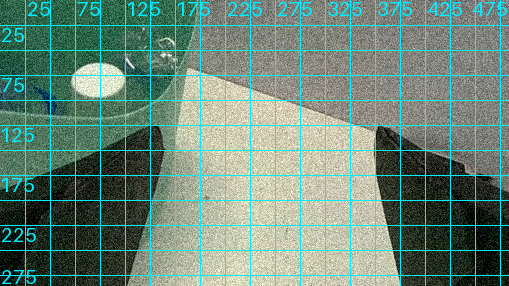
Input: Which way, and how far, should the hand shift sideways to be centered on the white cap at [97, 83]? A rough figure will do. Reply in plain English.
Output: 6 in to the left, roughly.
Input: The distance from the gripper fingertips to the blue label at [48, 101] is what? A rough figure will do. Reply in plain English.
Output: I estimate 15 in.
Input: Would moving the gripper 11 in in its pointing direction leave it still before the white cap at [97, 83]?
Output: Nope
